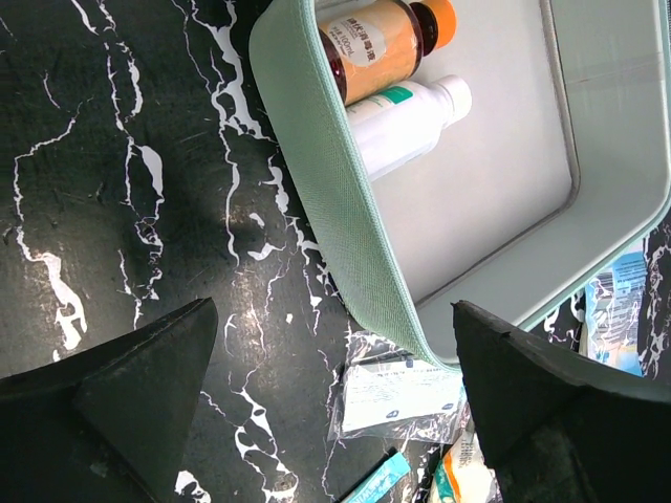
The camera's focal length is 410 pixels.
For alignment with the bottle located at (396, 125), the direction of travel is right.
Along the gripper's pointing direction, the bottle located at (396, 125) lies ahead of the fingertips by 113 mm.
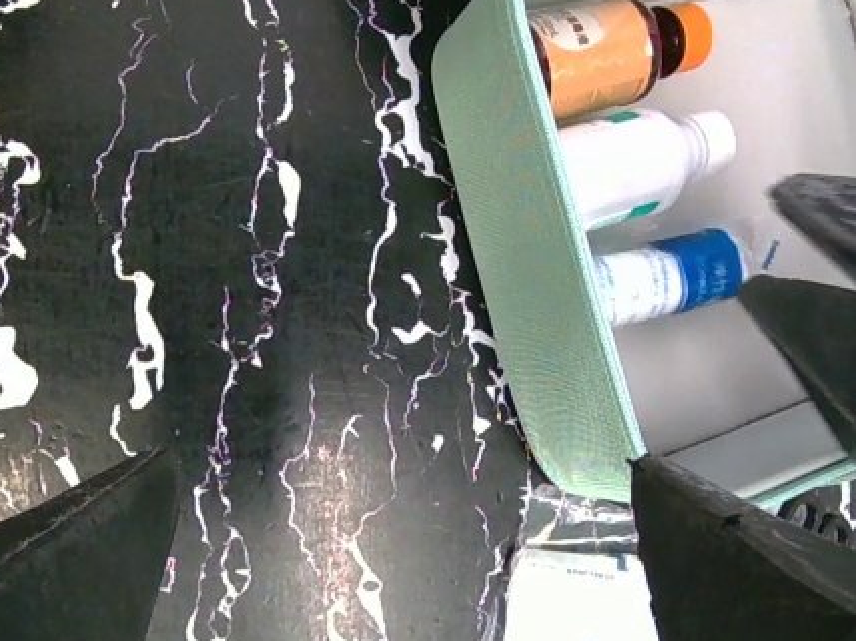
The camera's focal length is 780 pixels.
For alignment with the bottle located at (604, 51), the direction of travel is right.
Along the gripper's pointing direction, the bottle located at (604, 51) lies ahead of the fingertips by 215 mm.
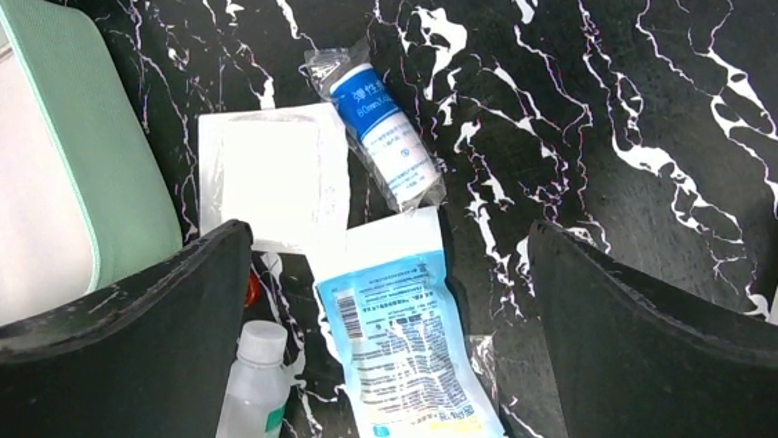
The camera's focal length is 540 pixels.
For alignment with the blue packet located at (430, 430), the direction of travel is right.
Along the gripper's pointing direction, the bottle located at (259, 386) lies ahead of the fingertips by 30 mm.
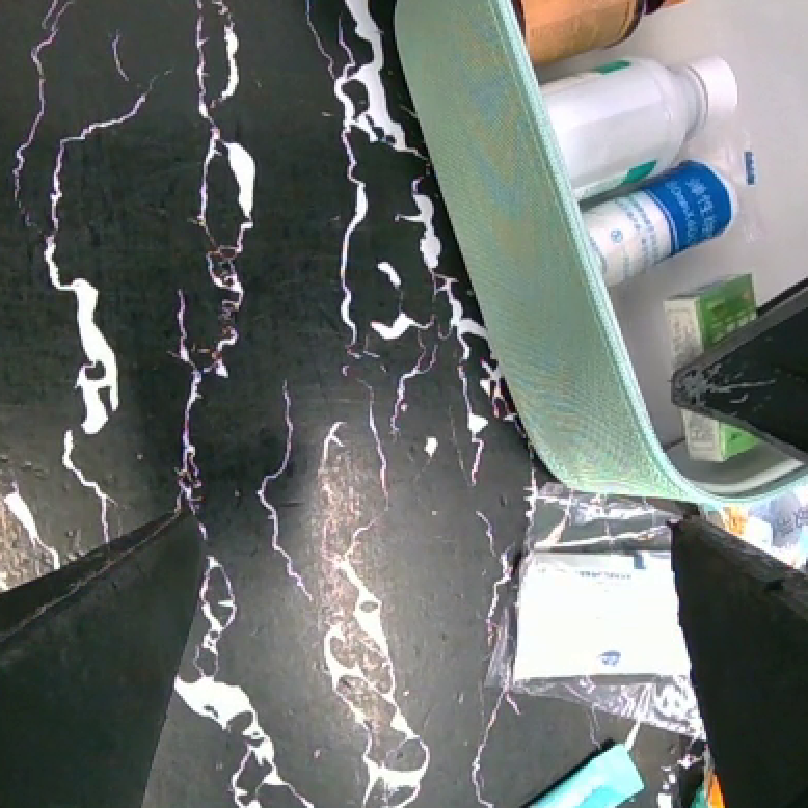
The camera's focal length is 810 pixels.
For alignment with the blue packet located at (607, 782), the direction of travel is right.
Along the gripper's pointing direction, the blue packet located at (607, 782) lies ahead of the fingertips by 25 mm.
